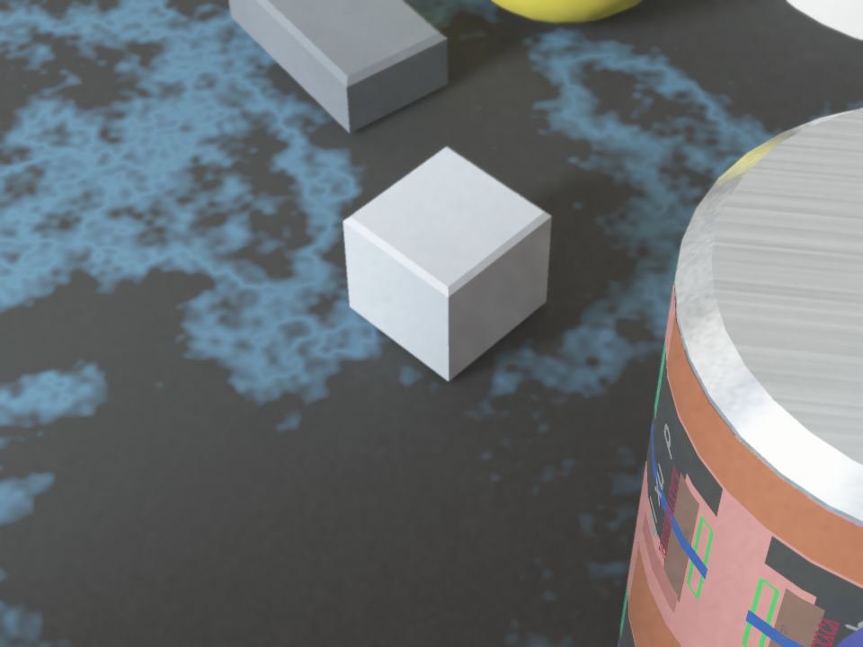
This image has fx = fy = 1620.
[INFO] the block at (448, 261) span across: 42 mm
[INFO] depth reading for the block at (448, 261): 311 mm
